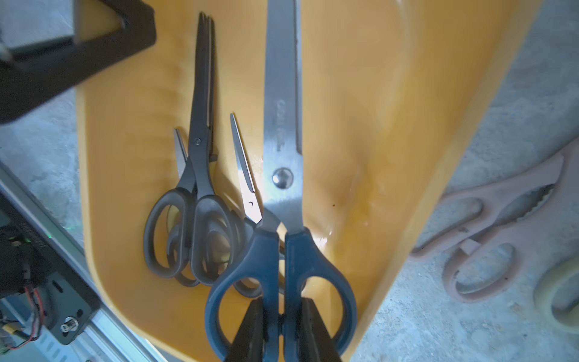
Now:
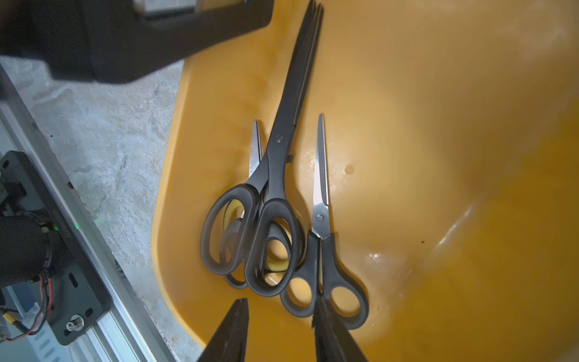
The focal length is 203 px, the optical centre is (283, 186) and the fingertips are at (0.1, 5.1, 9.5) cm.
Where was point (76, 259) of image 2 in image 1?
[55, 267]
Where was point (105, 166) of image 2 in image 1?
[60, 169]
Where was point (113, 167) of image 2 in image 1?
[68, 169]
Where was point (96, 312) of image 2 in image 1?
[87, 312]
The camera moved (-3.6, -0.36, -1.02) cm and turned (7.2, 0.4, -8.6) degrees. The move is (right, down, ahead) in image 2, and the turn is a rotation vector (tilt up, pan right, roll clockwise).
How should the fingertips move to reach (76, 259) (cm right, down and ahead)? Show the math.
Same point in image 1: (55, 267)
Lens distortion: small
Corrected for the turn = (55, 267) rotated by (-7.2, -0.4, 8.6) degrees = (28, 261)
Disparity in x = 28 - 76 = -48 px
Pixels from centre = 28 - 283 = -255 px
Depth = (focal length · move right - pixels from centre · move ahead) / disparity = (203 · (-3.6) - (-255) · (-1.02)) / (-48) = (-730.8 - 260.1) / (-48) = -990.9 / (-48) = 20.6 cm
Right of the camera ≈ -21.1 cm
Down from the camera ≈ 6.9 cm
From the fingertips = (right, down, depth) - fingertips = (-21.1, 6.9, 20.6) - (0.1, 5.1, 9.5) = (-21.2, 1.8, 11.1) cm
Between the fingers? no
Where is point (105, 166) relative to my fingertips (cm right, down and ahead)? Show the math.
Same point in image 1: (60, 169)
Lens distortion: small
Corrected for the turn = (60, 169) rotated by (-7.2, -0.4, 8.6) degrees = (63, 161)
Disparity in x = 63 - 105 = -42 px
Pixels from centre = 63 - 283 = -220 px
Depth = (focal length · move right - pixels from centre · move ahead) / disparity = (203 · (-3.6) - (-220) · (-1.02)) / (-42) = (-730.8 - 224.4) / (-42) = -955.2 / (-42) = 22.7 cm
Right of the camera = (x - centre x) · depth / focal length = (105 - 283) · 22.7 / 203 = -19.9 cm
Down from the camera = (y - centre y) · depth / focal length = (166 - 186) · 22.7 / 203 = -2.2 cm
From the fingertips = (right, down, depth) - fingertips = (-19.9, -2.2, 22.7) - (0.1, 5.1, 9.5) = (-20.0, -7.3, 13.2) cm
Between the fingers? no
